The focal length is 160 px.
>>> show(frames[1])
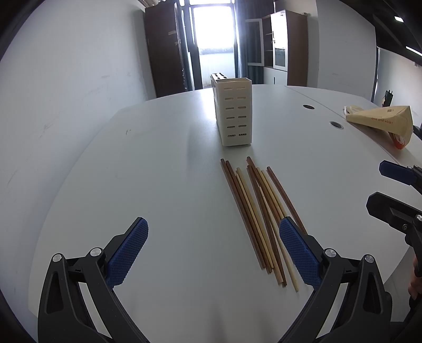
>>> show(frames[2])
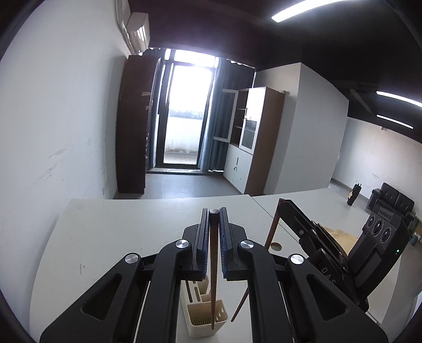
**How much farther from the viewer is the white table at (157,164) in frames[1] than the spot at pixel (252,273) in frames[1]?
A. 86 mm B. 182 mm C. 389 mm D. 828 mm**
B. 182 mm

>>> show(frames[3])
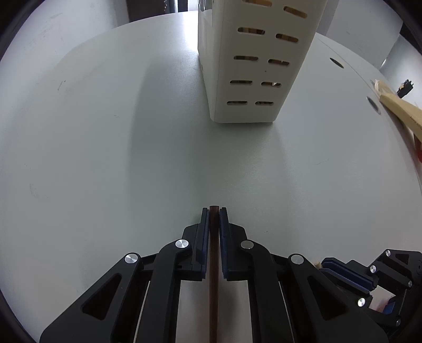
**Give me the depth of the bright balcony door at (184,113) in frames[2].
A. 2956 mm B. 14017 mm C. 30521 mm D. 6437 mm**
A. 2956 mm

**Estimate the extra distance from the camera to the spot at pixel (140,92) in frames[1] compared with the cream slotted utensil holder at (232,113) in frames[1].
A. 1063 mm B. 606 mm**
A. 1063 mm

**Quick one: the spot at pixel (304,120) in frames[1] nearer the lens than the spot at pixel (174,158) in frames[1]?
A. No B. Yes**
A. No

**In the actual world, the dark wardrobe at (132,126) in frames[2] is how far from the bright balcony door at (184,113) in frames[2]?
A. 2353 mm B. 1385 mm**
B. 1385 mm

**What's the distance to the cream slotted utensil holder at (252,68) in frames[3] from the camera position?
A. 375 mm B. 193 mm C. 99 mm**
C. 99 mm

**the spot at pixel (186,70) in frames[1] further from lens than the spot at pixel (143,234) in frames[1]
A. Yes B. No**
A. Yes

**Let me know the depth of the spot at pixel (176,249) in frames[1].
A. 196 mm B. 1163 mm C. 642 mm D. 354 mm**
A. 196 mm

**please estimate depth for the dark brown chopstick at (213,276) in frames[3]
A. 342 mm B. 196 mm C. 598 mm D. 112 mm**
D. 112 mm

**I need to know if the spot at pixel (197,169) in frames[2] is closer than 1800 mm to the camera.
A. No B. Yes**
A. No

